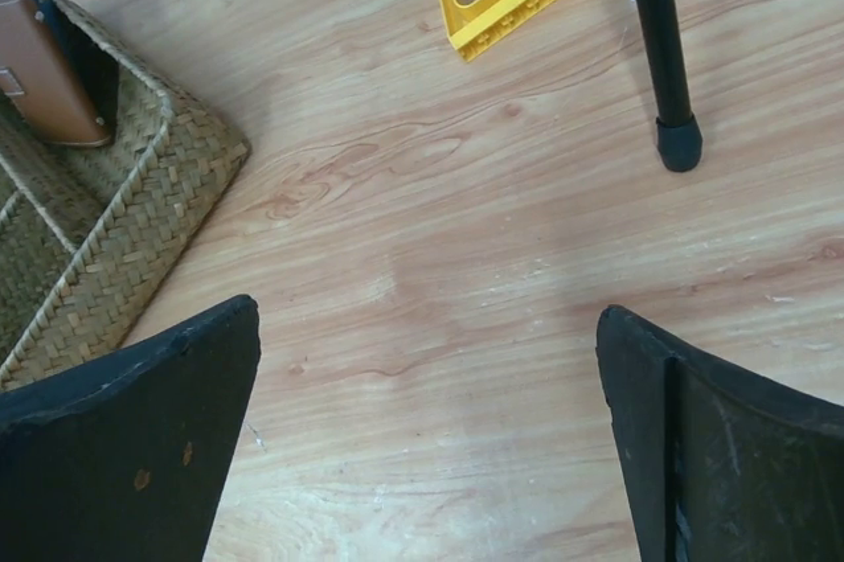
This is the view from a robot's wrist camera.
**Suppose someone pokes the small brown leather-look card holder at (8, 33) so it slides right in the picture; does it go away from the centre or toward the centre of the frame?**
toward the centre

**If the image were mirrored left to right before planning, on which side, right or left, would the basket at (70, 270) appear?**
right

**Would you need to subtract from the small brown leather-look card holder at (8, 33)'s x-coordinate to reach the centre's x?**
no

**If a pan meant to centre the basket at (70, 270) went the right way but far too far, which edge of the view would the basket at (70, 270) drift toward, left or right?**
right

